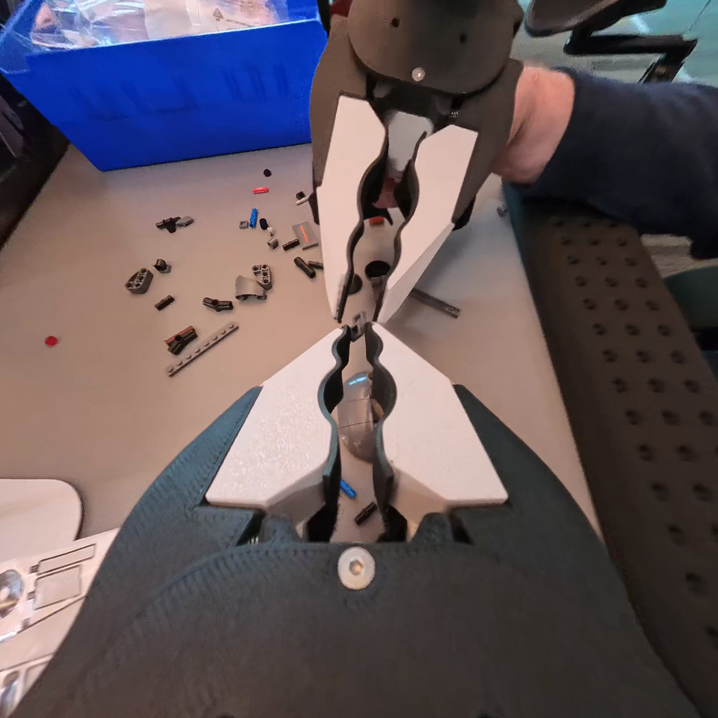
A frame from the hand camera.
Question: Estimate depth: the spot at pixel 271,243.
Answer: 28.2cm

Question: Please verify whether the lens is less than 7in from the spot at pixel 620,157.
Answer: no

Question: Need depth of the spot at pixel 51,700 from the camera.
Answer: 4.0cm

